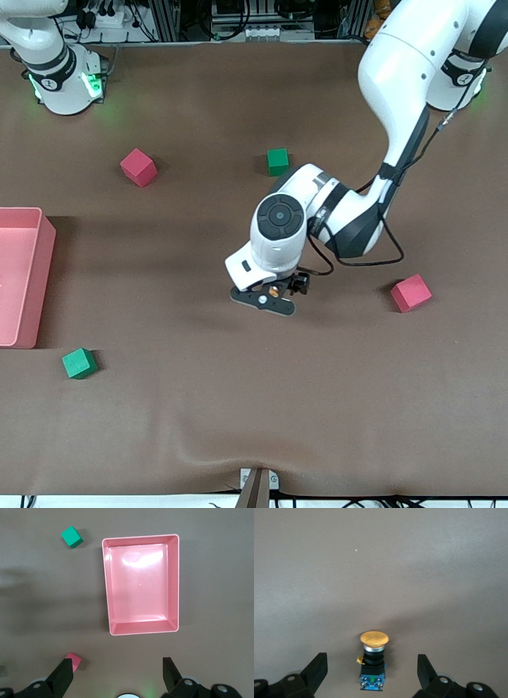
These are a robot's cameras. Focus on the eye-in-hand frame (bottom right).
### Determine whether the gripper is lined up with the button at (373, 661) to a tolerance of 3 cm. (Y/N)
Y.

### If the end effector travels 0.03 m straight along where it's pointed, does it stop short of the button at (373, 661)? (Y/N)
Y.

